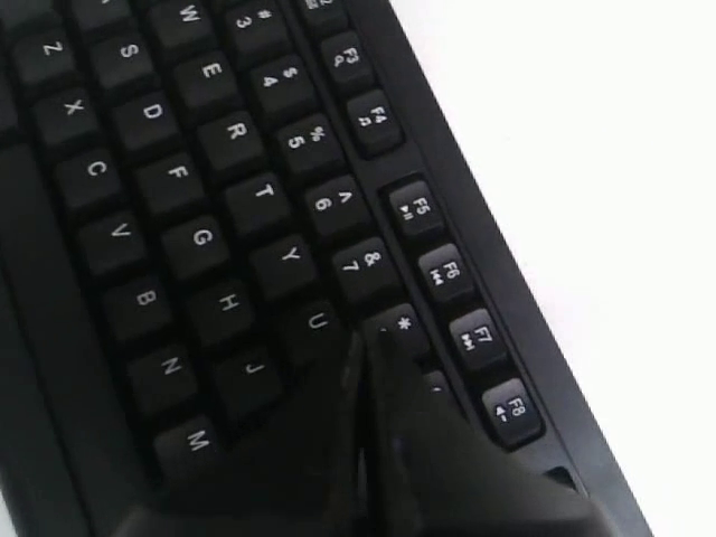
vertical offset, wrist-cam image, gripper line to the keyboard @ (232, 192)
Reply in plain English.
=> A correction of 3.6 centimeters up.
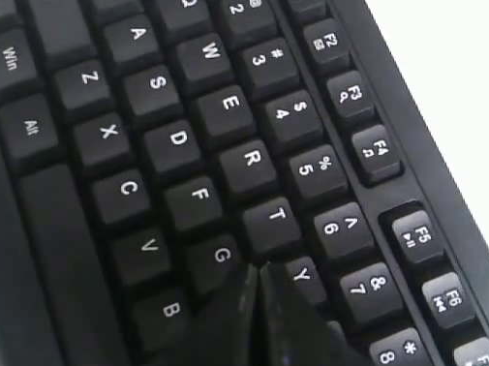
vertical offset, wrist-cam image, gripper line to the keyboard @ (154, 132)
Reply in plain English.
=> A correction of 3.9 centimeters up.
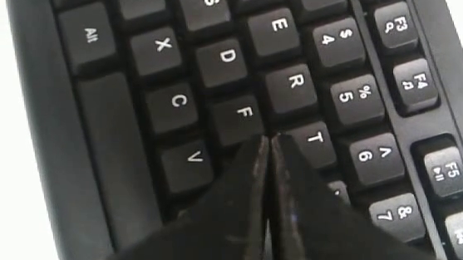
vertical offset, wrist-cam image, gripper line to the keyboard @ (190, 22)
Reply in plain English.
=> A correction of 4.2 centimeters up.
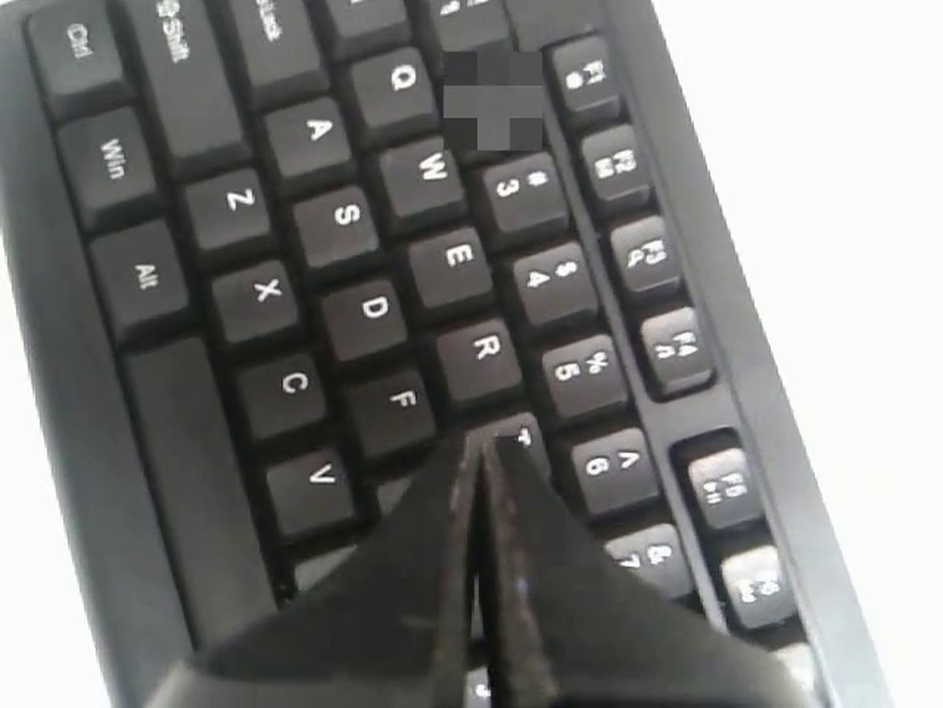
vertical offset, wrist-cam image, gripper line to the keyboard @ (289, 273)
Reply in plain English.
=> A correction of 3.3 centimeters up.
